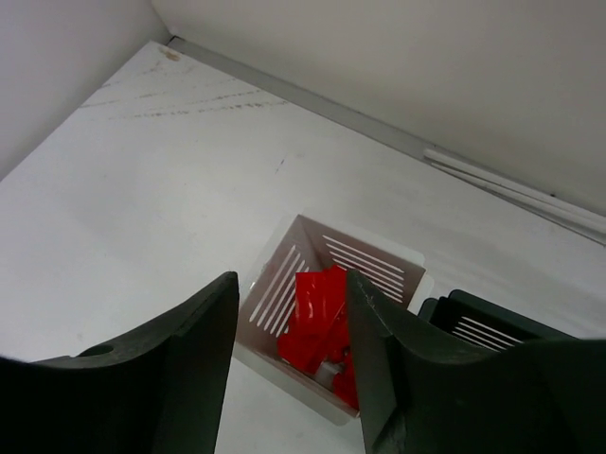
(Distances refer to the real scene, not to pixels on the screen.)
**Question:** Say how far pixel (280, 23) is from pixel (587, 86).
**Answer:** 0.258 m

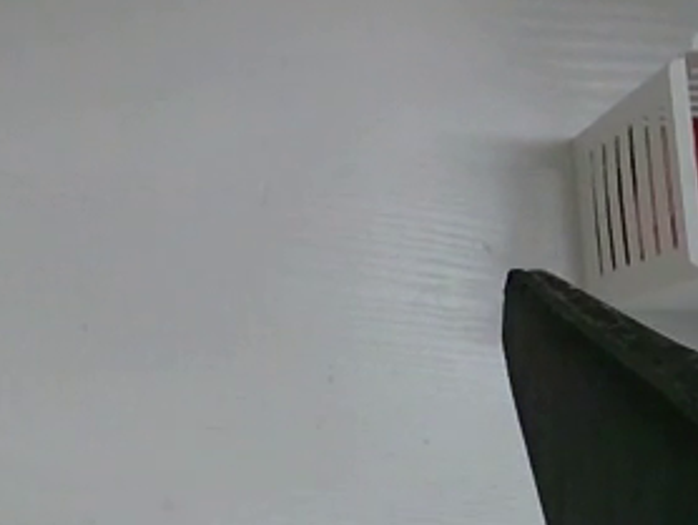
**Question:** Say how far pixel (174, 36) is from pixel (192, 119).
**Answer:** 0.038 m

